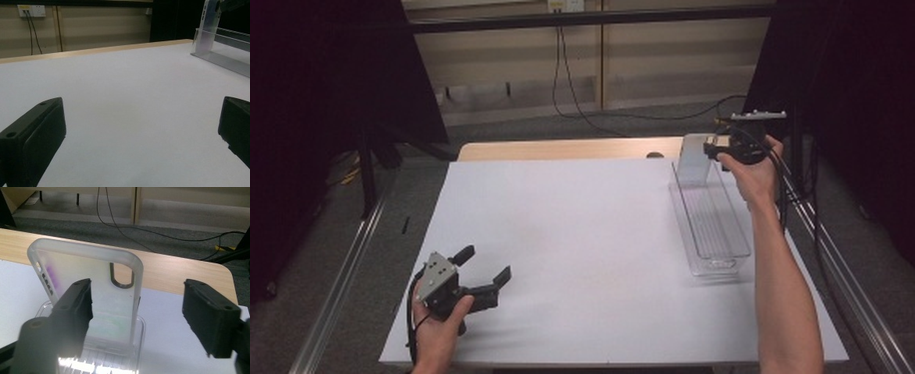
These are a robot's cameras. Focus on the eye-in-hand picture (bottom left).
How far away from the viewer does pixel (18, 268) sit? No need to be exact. Pixel (18, 268) sits about 28 centimetres away.
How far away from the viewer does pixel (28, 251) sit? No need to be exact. Pixel (28, 251) sits about 10 centimetres away.
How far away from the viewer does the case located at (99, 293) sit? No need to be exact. The case located at (99, 293) sits about 13 centimetres away.
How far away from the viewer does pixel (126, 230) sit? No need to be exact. Pixel (126, 230) sits about 147 centimetres away.
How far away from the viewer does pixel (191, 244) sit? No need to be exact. Pixel (191, 244) sits about 138 centimetres away.
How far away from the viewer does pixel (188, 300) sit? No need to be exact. Pixel (188, 300) sits about 10 centimetres away.
